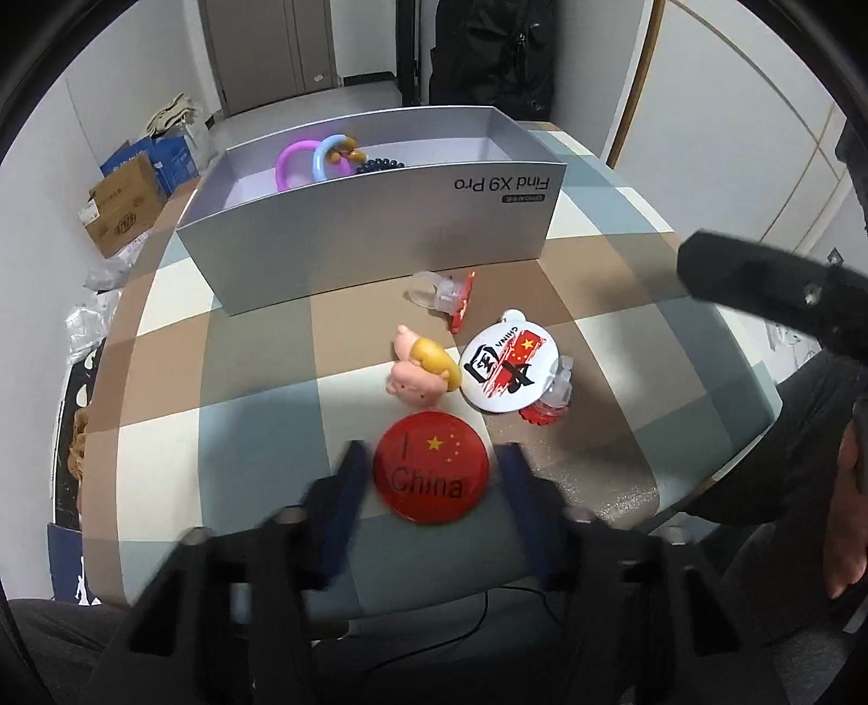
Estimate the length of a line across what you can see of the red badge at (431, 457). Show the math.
Physical size ≈ 4.2 cm
Edges: (431, 410), (431, 525)
Size in pixels = 525 - 410 = 115 px
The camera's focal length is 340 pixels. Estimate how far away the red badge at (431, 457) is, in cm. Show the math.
Distance = focal length × physical size / size in pixels = 340 × 4.2 / 115 = 12.4 cm
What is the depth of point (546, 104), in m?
0.390
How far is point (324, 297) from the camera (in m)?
0.165
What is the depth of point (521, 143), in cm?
15.6
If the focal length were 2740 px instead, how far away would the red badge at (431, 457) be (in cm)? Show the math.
Distance = focal length × physical size / size in pixels = 2740 × 4.2 / 115 = 100.1 cm
